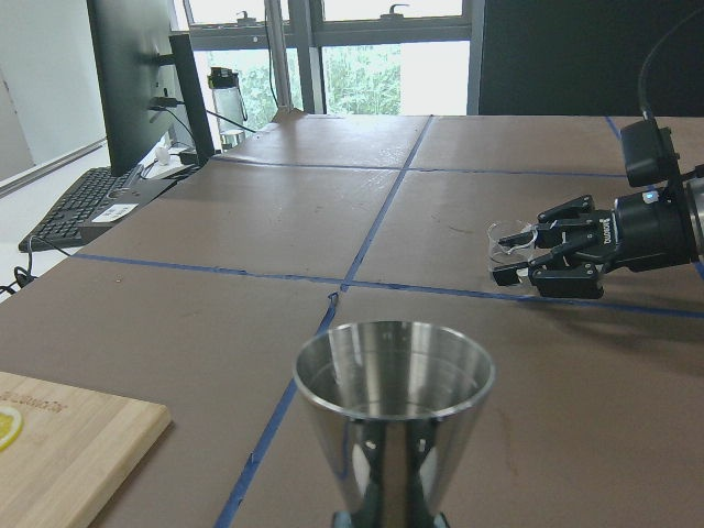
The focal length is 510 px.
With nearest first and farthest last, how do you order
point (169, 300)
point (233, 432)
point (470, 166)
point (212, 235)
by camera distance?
point (233, 432) < point (169, 300) < point (212, 235) < point (470, 166)

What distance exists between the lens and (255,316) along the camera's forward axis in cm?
55.7

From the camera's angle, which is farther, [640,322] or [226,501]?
[640,322]

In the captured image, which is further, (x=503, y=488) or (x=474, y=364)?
(x=503, y=488)

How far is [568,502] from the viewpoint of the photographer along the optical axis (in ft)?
1.13

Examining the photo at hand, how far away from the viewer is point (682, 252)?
17.18 inches

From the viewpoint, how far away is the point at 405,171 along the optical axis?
36.53 inches

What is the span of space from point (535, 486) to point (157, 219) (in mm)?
663

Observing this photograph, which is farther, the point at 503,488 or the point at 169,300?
the point at 169,300

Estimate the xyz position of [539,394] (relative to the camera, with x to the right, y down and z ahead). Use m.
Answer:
(0.158, 0.108, 0.431)

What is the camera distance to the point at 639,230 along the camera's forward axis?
1.473ft

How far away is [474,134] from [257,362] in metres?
0.80

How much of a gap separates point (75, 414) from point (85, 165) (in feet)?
3.89

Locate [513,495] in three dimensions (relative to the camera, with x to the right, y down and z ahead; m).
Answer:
(0.110, 0.157, 0.351)

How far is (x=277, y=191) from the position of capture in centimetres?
87.8

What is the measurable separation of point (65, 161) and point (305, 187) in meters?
0.94

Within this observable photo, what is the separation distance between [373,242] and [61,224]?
68.5 cm

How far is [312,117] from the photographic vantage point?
4.352ft

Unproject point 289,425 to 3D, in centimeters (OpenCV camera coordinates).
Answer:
(-5.1, 13.0, 41.9)

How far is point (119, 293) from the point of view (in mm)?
618

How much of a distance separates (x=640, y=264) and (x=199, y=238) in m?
0.56

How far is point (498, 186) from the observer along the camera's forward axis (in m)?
0.84

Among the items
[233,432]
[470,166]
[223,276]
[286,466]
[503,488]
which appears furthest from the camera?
[470,166]
